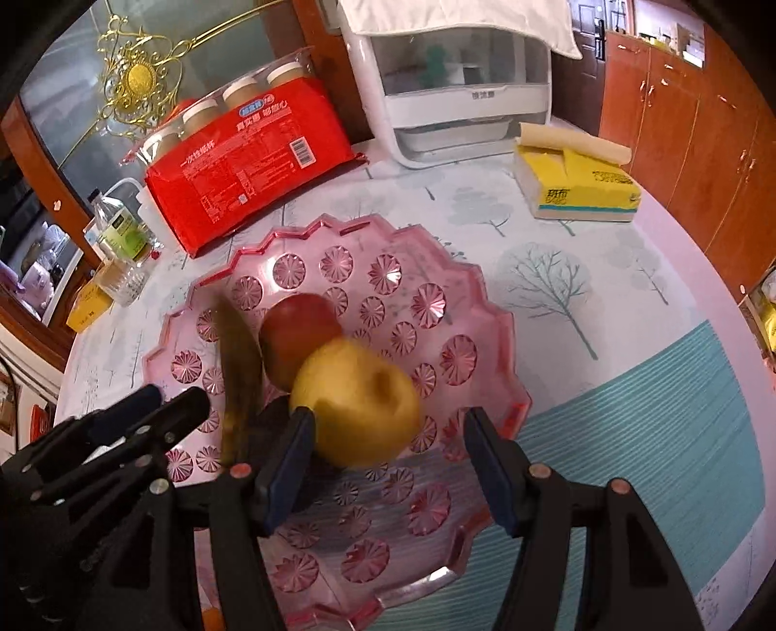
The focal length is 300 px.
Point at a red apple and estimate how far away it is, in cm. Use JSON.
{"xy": [296, 335], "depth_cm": 19.4}
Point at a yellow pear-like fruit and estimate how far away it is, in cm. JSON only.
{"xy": [359, 403], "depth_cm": 14.9}
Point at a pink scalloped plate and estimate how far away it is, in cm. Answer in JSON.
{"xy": [340, 228], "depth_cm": 21.7}
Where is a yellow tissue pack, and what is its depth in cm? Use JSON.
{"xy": [577, 190], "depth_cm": 22.6}
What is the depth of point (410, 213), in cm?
30.8
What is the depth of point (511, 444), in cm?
8.9
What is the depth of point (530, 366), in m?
0.198
